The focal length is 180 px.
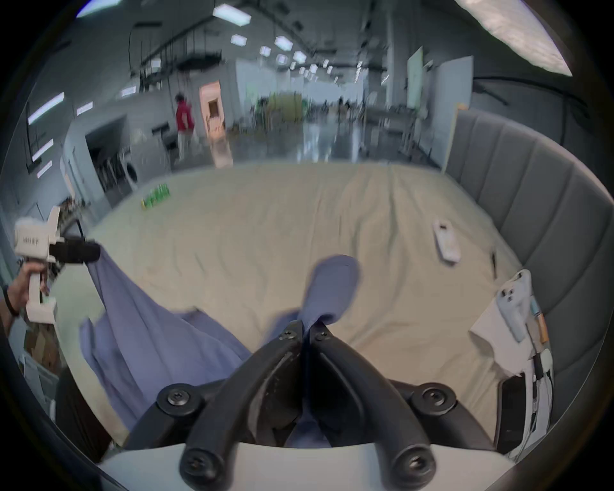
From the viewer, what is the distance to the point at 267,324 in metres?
0.270

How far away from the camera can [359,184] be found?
23.98 inches

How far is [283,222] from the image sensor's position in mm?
464

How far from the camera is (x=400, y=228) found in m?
0.418

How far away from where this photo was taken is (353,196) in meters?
0.547

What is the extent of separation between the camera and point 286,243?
0.407 m

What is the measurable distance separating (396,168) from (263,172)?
24.48 inches

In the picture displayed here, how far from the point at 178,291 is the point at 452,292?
1.838ft

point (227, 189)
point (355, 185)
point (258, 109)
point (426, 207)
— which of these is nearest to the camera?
point (426, 207)

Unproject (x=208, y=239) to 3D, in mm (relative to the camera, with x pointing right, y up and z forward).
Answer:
(-261, 17, 437)

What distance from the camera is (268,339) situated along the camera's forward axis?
0.827 ft

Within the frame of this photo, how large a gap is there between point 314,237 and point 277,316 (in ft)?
0.651

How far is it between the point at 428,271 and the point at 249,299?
0.354 meters

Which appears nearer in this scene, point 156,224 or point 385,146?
point 156,224

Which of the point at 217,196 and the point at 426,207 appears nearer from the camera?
the point at 426,207

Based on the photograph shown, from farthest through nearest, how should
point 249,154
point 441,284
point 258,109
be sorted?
point 258,109, point 249,154, point 441,284

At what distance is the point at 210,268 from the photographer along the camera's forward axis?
361 millimetres

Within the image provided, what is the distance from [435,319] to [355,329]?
0.476 ft

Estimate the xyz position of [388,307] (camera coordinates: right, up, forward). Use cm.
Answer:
(13.6, -10.4, 27.6)

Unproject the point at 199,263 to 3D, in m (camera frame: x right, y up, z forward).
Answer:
(-0.251, -0.042, 0.374)

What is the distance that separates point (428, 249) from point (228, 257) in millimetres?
457

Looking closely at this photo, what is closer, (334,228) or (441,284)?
(441,284)

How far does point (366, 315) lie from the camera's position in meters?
0.270
